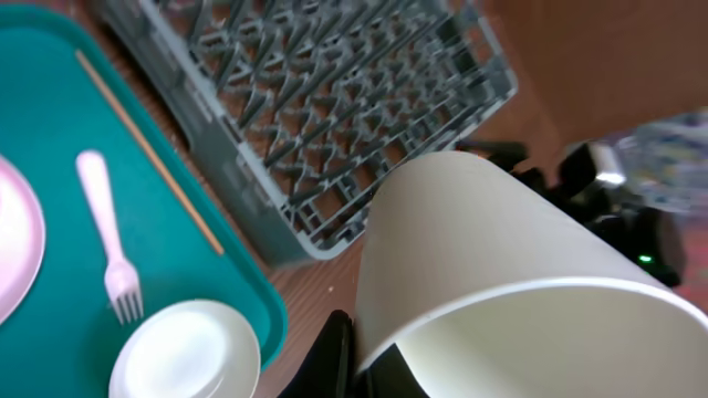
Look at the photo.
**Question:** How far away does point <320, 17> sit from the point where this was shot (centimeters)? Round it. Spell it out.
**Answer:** Fifty centimetres

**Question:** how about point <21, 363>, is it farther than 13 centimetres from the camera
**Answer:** Yes

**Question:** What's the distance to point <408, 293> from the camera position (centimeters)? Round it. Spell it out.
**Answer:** Eight centimetres

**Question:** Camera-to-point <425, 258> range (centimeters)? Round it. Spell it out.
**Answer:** Eight centimetres

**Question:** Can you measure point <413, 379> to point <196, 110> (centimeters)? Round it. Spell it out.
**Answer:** Thirty-four centimetres

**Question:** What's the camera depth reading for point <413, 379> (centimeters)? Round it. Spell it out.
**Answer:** Six centimetres

